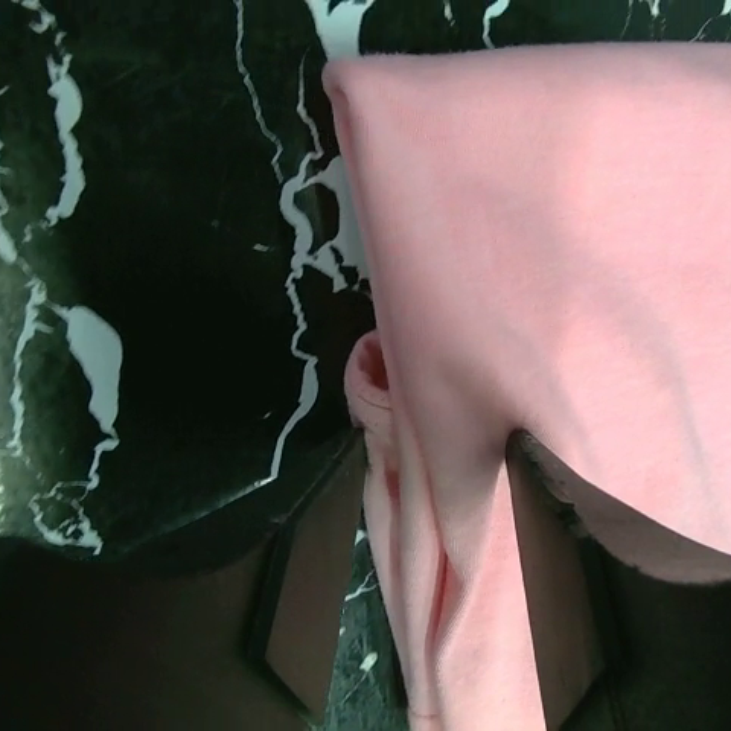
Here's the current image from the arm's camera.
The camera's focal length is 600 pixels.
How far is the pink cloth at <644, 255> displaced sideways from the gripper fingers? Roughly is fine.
Right: 6 cm
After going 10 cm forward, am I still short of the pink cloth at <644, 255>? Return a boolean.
False
